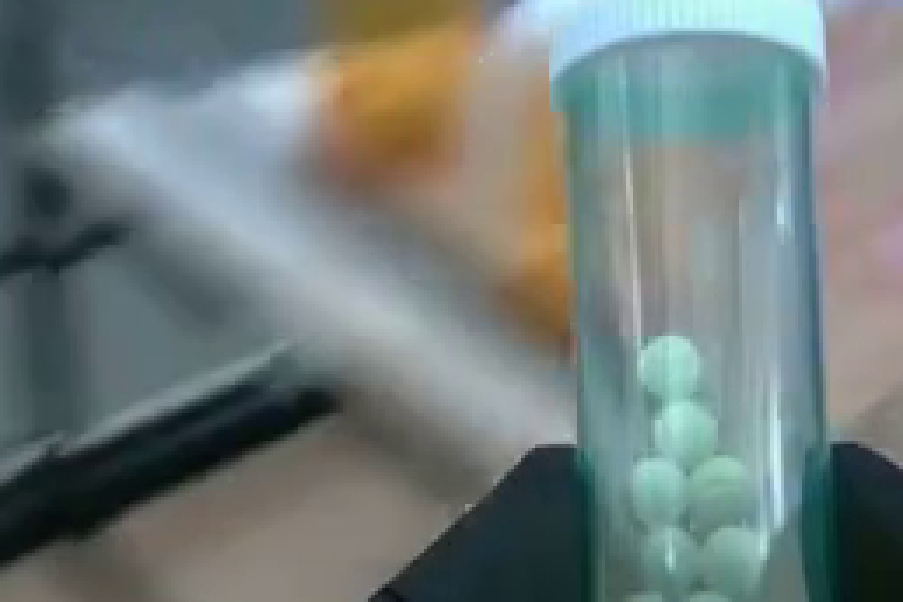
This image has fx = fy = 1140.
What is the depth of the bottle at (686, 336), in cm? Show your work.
Actual size ≈ 2.2 cm
Edge pixels: (574, 339), (818, 333)
Size in pixels = √((818 - 574)² + (339 - 333)²) = 244 px
Depth = focal length × actual size / size in pixels = 1140 × 2.2 / 244 = 10.3 cm
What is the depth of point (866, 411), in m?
0.23
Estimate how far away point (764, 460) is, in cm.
9.5
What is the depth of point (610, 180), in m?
0.10
